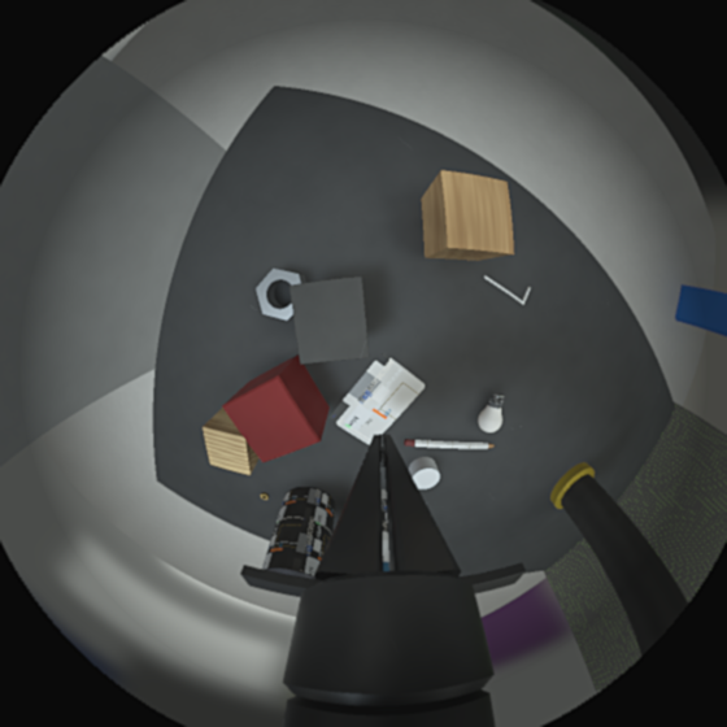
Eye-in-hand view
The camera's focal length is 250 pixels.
i need the depth for the cap @ (x=425, y=473)
(Unit: mm)
Answer:
243mm
Given the block @ (x=330, y=320) and the cube @ (x=279, y=410), return the one closer to the camera.
Answer:
The block
depth from camera for the pencil @ (x=447, y=444)
(Unit: mm)
Answer:
249mm
depth check: the card @ (x=377, y=399) vs the nut @ (x=269, y=292), which is farther
Answer:
The card
Please tell me the depth of the bulb @ (x=492, y=413) as seen from the camera. (Unit: mm)
Answer:
223mm
Give me the depth of the surface at (x=496, y=405). (Unit: mm)
Answer:
223mm
